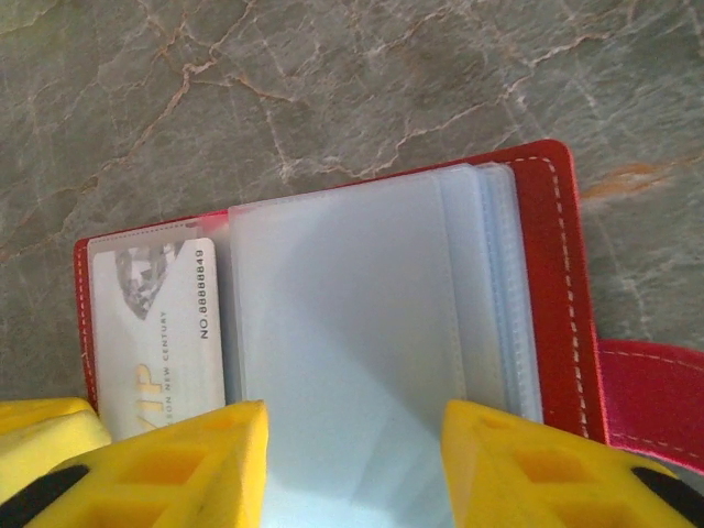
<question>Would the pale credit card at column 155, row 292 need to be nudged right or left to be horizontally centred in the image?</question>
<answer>right</answer>
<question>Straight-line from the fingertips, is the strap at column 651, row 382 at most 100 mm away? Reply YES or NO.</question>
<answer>YES</answer>
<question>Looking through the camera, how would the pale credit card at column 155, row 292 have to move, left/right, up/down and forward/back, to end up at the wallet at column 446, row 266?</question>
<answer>right by 79 mm; up by 8 mm; back by 38 mm</answer>
